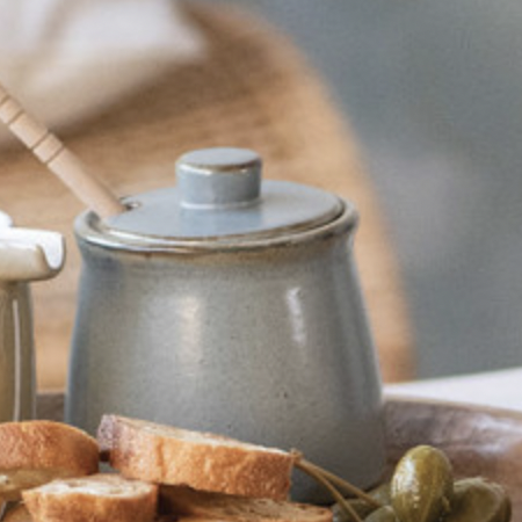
longest side of the honey jar lid at (215, 208): 8 cm
camera-to-stack of bread slices at (64, 508) distance: 89 cm
the stoneware honey jar at (231, 316) width, estimated: 11 cm
